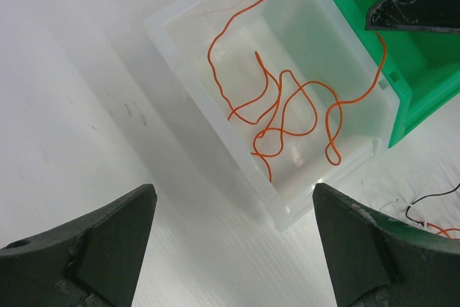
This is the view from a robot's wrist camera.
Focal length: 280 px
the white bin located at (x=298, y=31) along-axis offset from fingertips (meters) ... 0.15
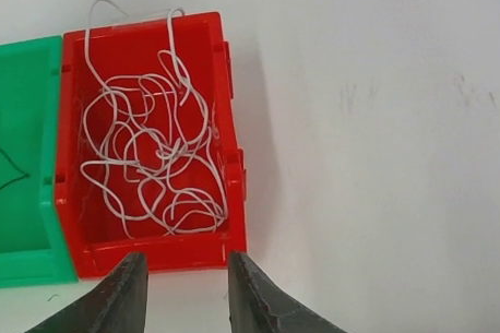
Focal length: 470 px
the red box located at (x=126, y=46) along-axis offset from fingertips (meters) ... 0.24
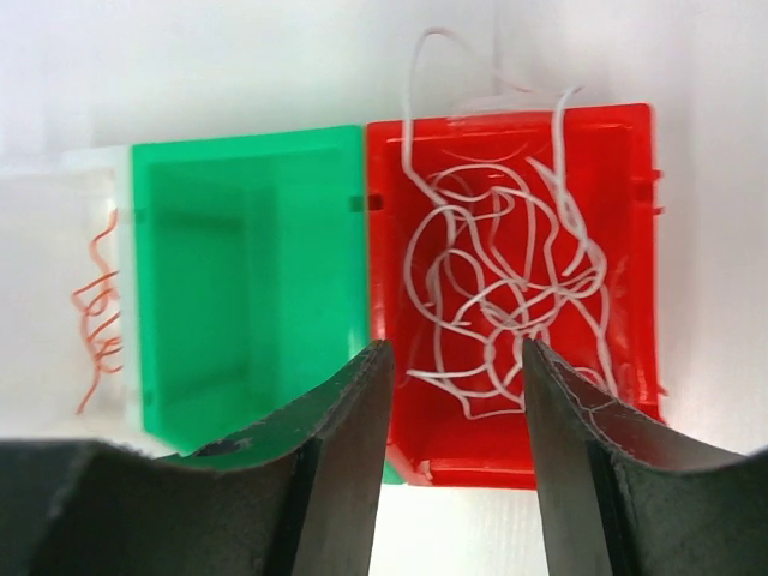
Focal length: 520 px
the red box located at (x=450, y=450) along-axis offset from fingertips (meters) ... 0.02
